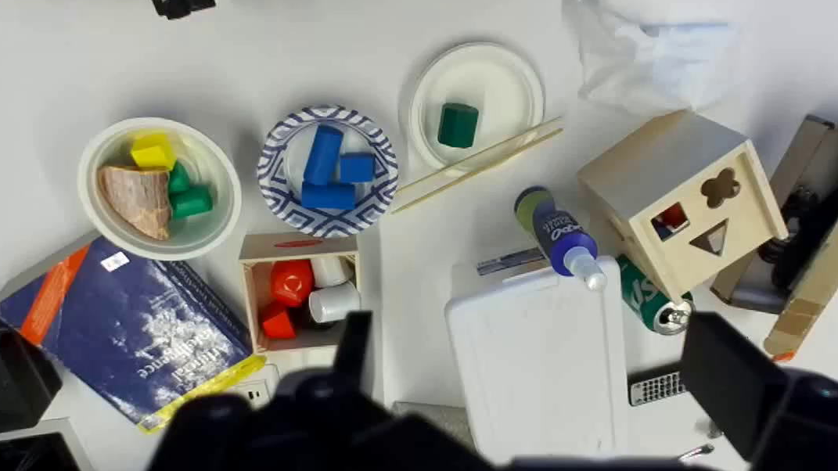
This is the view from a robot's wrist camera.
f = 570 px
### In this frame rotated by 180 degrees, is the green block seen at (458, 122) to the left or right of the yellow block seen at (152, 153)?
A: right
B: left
B

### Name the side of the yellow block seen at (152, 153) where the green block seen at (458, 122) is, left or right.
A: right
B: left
A

